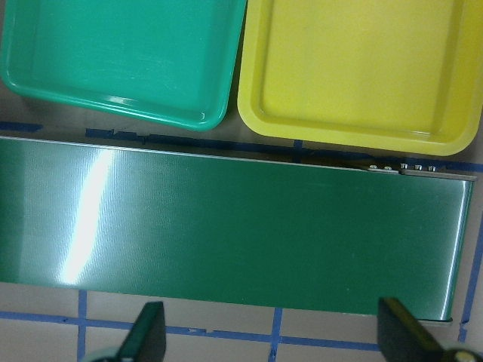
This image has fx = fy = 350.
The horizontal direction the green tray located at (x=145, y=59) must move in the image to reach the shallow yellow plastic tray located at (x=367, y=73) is right.
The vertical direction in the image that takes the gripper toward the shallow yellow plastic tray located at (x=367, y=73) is up.
